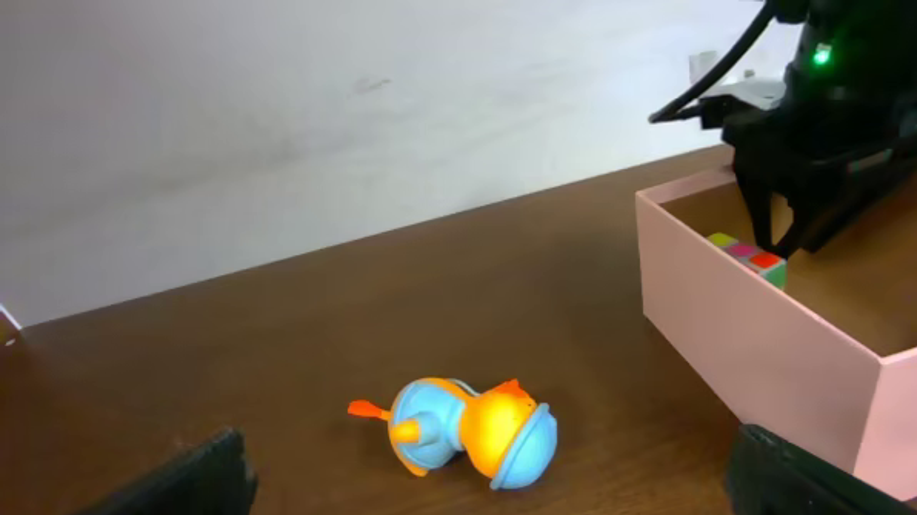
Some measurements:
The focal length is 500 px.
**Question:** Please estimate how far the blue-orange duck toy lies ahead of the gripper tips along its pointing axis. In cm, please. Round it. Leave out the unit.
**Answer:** 14

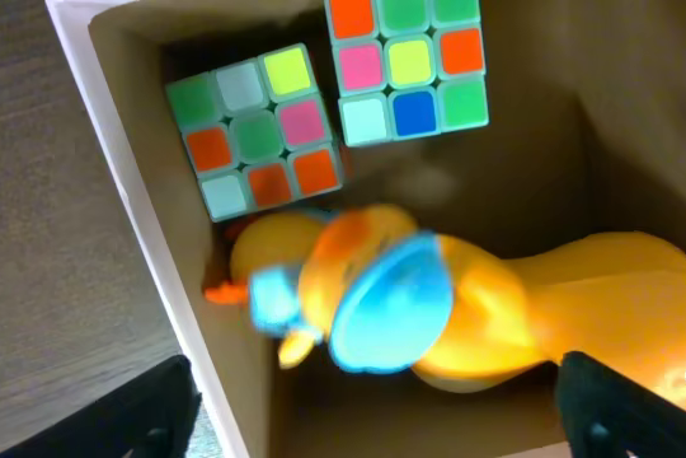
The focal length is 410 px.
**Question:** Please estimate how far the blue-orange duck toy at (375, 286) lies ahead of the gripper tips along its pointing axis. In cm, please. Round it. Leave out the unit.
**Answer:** 4

